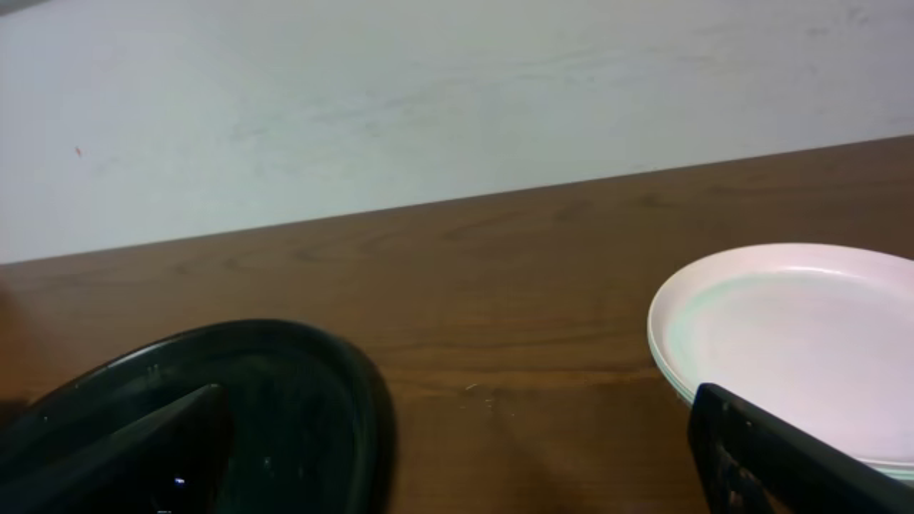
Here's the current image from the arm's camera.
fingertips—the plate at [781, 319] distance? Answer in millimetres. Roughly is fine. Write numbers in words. three hundred eleven millimetres
